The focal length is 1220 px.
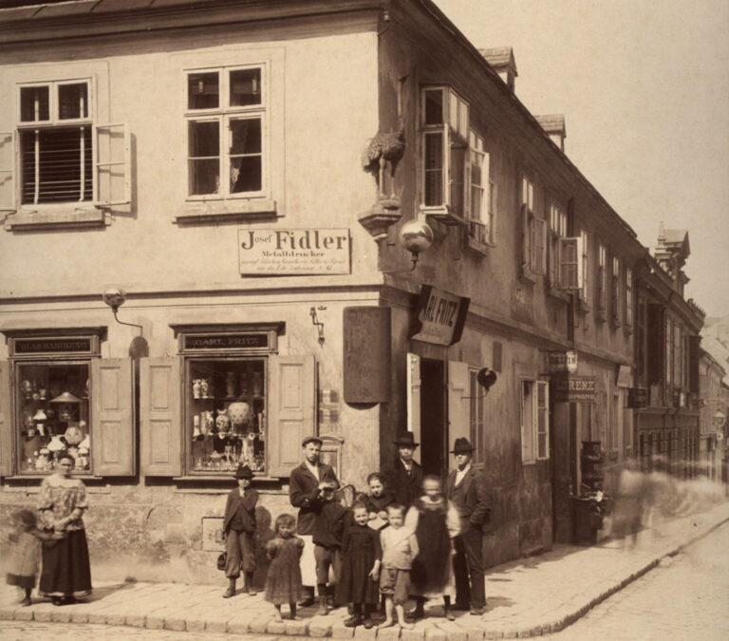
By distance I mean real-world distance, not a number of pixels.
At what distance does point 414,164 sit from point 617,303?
677 inches

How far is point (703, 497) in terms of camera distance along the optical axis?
41.3m

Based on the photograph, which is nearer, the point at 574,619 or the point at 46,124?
the point at 574,619

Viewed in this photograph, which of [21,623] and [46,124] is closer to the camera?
[21,623]

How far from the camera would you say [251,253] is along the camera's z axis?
14.4 m

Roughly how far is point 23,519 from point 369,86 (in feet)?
20.2

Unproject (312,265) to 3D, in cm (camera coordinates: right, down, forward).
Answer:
(-60, -64, 1420)

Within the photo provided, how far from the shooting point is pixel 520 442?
20.9 metres

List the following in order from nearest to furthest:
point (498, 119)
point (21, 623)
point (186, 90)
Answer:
point (21, 623) < point (186, 90) < point (498, 119)

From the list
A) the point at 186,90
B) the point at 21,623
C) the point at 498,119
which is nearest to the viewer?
the point at 21,623

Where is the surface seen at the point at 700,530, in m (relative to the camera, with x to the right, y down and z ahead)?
(7.52, 4.69, 27.34)

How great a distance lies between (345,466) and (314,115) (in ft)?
13.5

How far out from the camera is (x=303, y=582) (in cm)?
1334

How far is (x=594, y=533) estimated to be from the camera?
23.5 meters

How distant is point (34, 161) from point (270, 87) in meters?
3.26

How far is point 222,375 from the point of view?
1474 cm

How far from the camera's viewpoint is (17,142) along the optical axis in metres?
15.3

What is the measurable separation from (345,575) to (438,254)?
5.68m

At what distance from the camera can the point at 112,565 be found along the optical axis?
14.7m

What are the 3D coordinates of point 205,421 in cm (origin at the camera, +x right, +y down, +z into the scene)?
(-192, 121, 1475)

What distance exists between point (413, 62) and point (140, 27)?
3384mm

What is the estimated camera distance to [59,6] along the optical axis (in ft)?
49.6

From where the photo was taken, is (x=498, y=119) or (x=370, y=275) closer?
(x=370, y=275)
